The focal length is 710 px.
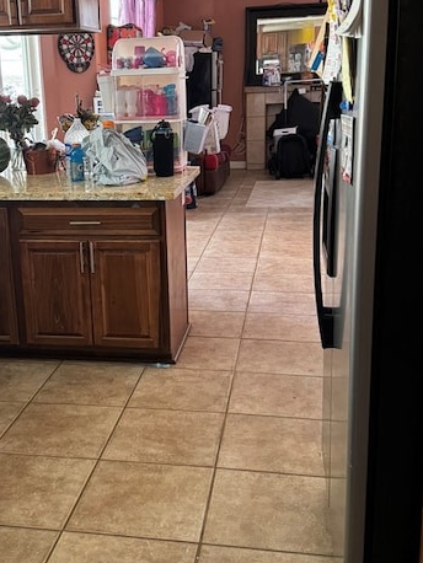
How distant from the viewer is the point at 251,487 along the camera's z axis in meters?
2.52

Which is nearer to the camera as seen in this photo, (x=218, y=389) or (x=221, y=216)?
(x=218, y=389)

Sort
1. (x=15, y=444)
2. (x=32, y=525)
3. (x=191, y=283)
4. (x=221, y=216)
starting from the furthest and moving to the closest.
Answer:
(x=221, y=216), (x=191, y=283), (x=15, y=444), (x=32, y=525)

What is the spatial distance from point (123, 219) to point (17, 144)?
93 centimetres

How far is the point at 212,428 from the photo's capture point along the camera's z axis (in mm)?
2917

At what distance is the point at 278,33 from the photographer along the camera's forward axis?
9.30m

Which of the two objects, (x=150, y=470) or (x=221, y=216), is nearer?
(x=150, y=470)

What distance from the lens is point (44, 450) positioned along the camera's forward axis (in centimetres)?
273

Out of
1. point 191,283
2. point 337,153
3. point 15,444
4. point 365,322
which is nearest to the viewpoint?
point 365,322

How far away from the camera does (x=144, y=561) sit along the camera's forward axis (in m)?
2.15

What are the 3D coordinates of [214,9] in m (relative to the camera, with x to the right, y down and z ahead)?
(0.04, -3.61, 9.27)

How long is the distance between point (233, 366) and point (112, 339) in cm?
60

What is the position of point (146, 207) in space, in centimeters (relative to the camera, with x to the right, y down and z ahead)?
(-30, -34, 322)

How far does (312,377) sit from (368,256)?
1.92 m

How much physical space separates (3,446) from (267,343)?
5.05ft

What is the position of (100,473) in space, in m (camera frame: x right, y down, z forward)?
(-0.41, 0.69, 2.58)

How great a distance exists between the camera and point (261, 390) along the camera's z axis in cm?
326

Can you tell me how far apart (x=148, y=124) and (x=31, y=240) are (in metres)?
0.94

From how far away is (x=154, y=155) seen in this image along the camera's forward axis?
139 inches

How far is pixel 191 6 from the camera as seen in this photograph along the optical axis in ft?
30.4

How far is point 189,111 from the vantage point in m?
8.17

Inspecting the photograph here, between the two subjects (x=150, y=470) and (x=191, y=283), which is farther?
(x=191, y=283)

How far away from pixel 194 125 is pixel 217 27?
2.92 m
